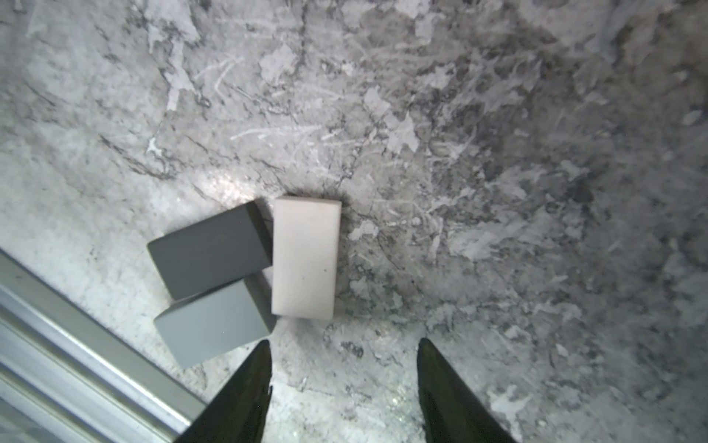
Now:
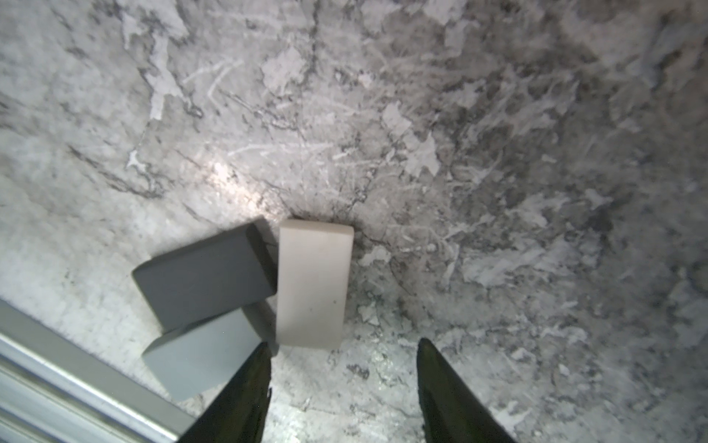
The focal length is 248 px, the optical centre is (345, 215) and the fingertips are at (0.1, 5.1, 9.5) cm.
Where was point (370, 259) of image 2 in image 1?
[359, 234]
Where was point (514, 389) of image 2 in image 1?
[512, 371]
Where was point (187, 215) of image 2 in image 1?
[195, 194]
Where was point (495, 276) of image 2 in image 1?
[481, 249]
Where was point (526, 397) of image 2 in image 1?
[525, 380]
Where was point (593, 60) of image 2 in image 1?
[553, 41]
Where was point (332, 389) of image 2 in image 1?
[327, 368]
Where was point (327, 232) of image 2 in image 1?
[316, 204]
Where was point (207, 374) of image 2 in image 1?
[210, 344]
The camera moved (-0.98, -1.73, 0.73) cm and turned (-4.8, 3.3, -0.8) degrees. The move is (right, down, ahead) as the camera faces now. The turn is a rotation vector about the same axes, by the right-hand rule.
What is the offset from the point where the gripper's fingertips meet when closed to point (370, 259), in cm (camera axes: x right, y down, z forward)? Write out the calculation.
Match in image 1: (359, 234)
Lens distortion: small
Corrected for the turn = (359, 234) rotated by (4.8, -3.3, 0.8) degrees = (345, 213)
Shift in y = 213 - 259 = -46 px
Pixels from centre = 213 - 215 = -2 px
Depth = (focal length × move down - pixels from centre × move ahead) / shift = (248 × (-1.73) - (-2) × 0.73) / (-46) = (-429.04 - (-1.46)) / (-46) = -427.58 / (-46) = 9.3 cm
Right of the camera ≈ 0.9 cm
Down from the camera ≈ 1.5 cm
Offset = (right, down, depth) - fingertips = (0.9, 1.5, 9.3) - (0.1, 5.1, 9.5) = (0.8, -3.6, -0.2) cm
Between the fingers? no
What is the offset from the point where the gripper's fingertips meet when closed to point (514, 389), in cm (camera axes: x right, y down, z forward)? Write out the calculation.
Match in image 1: (512, 371)
Lens distortion: small
Corrected for the turn = (512, 371) rotated by (4.8, -3.3, 0.8) degrees = (483, 341)
Shift in y = 341 - 389 = -48 px
Pixels from centre = 341 - 215 = 126 px
Depth = (focal length × move down - pixels from centre × move ahead) / shift = (248 × (-1.73) - 126 × 0.73) / (-48) = (-429.04 - 91.98) / (-48) = -521.02 / (-48) = 10.9 cm
Right of the camera ≈ 7.5 cm
Down from the camera ≈ 7.1 cm
Offset = (right, down, depth) - fingertips = (7.5, 7.1, 10.9) - (0.1, 5.1, 9.5) = (7.4, 2.0, 1.4) cm
Between the fingers? no
